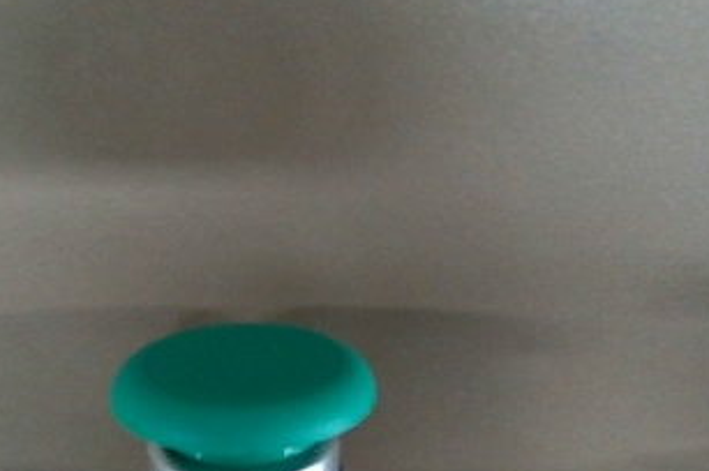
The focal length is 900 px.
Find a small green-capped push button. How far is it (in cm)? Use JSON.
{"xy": [250, 395], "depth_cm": 12.6}
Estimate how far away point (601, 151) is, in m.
0.15
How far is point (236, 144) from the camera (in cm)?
15.0
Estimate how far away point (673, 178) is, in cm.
15.2
